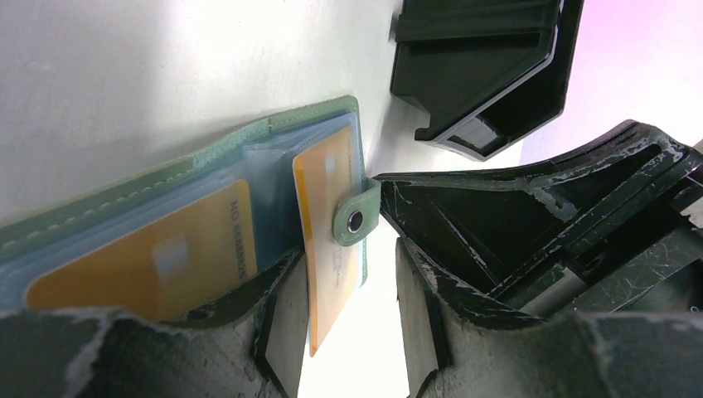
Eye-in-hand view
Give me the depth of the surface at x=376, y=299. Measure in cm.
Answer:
23.2 cm
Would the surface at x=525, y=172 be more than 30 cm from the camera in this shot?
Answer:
Nope
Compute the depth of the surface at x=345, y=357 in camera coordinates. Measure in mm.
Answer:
210 mm
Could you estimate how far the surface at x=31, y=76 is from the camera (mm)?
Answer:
73 mm
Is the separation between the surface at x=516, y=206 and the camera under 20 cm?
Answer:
Yep
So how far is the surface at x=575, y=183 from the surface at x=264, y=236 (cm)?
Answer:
11.3 cm
